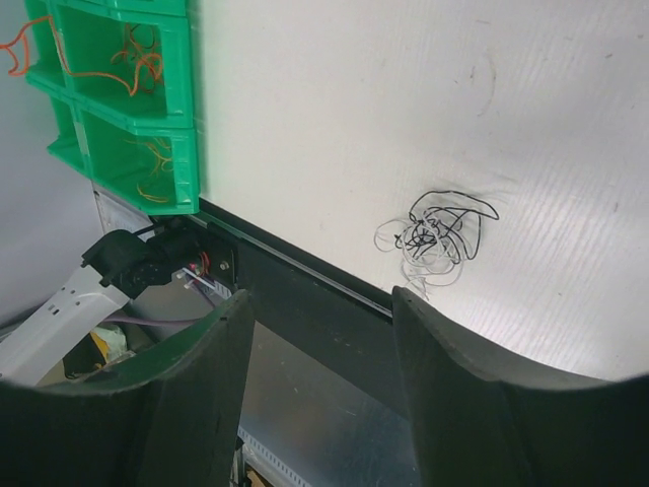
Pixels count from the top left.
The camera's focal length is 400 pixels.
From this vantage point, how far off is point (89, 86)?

around 52.1cm

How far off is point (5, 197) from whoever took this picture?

around 66.5cm

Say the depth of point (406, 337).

around 12.5cm

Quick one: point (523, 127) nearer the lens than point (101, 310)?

yes

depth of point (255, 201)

around 50.9cm

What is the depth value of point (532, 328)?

around 35.3cm

